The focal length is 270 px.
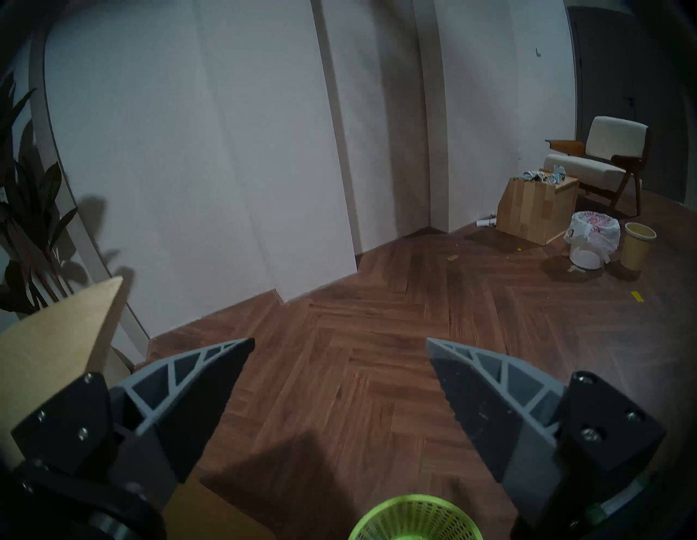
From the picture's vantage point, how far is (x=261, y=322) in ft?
4.506

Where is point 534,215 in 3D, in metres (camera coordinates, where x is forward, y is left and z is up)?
(1.533, -1.204, 0.332)

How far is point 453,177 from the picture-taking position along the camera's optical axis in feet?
5.790

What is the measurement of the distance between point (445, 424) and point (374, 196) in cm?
138.1

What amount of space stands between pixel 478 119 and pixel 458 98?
249mm

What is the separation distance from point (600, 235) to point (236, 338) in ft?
6.268

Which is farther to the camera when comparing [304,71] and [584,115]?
[584,115]

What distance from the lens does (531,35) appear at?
1.939 meters

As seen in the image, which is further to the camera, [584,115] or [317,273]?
[584,115]

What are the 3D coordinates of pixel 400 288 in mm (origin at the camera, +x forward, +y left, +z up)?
(1426, -314, -111)

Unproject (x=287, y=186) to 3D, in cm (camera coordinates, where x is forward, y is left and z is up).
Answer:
(128.4, 26.9, 40.5)

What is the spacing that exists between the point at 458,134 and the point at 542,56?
73.86 inches

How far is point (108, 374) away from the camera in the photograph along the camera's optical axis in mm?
993

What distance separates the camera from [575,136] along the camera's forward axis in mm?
2842

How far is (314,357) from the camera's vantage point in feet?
3.630

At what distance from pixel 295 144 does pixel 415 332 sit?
1.027 metres

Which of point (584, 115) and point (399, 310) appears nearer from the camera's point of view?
point (399, 310)

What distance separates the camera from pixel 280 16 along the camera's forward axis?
0.973m

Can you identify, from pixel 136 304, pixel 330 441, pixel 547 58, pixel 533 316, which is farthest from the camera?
pixel 547 58

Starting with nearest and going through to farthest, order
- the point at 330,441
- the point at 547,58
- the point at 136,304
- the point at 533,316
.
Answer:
the point at 330,441
the point at 533,316
the point at 136,304
the point at 547,58

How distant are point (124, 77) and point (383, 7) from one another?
145.1 cm

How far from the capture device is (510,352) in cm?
94.8

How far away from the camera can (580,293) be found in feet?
3.676
